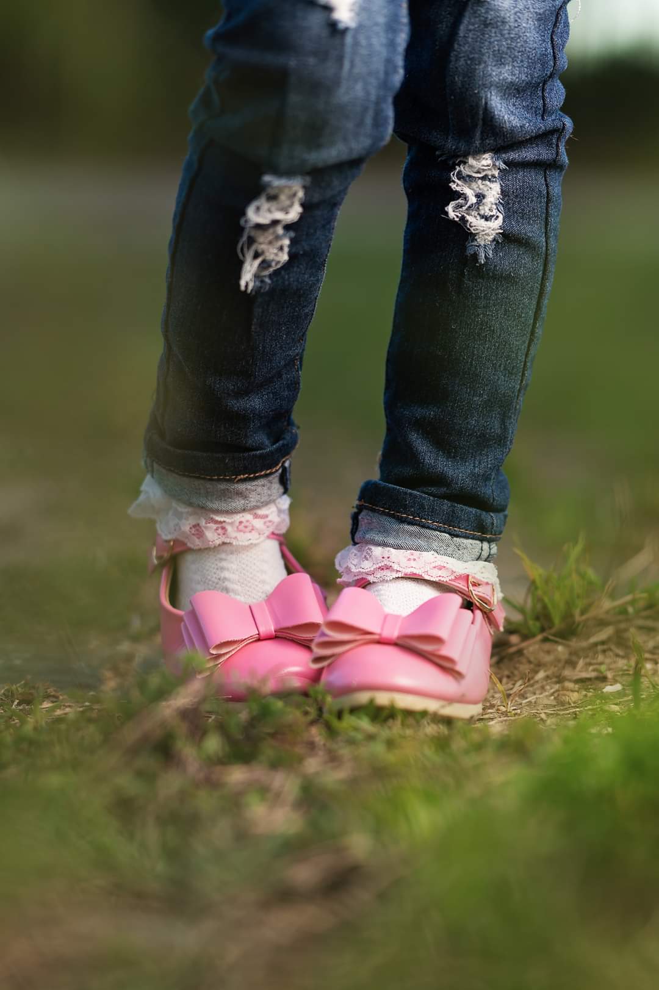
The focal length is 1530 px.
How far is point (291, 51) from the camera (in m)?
0.56
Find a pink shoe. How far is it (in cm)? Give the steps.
Pixel: (410, 651)
Opposite edges: (311, 660), (490, 643)
Size in pixels = sqrt((490 - 311)**2 + (660 - 643)**2) = 180 px
Physical size ~ 7.1 cm
Distance from the camera = focal length * physical size / size in pixels = 1530 * 7.1 / 180 = 60.4 cm
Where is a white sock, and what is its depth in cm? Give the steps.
Pixel: (230, 571)
Opposite edges: (176, 578), (284, 564)
Size in pixels = sqrt((284 - 176)**2 + (578 - 564)**2) = 109 px
Physical size ~ 4.8 cm
Distance from the camera = focal length * physical size / size in pixels = 1530 * 4.8 / 109 = 67.4 cm
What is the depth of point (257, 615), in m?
0.65
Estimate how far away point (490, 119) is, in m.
0.61
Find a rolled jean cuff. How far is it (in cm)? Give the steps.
Pixel: (424, 523)
Opposite edges: (355, 511), (500, 537)
Size in pixels = sqrt((500 - 355)**2 + (537 - 511)**2) = 147 px
Physical size ~ 6.3 cm
Distance from the camera = focal length * physical size / size in pixels = 1530 * 6.3 / 147 = 65.6 cm
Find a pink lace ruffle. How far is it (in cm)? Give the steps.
Pixel: (406, 565)
Opposite edges: (335, 562), (495, 571)
Size in pixels = sqrt((495 - 335)**2 + (571 - 562)**2) = 160 px
Physical size ~ 6.8 cm
Distance from the camera = focal length * physical size / size in pixels = 1530 * 6.8 / 160 = 65.0 cm
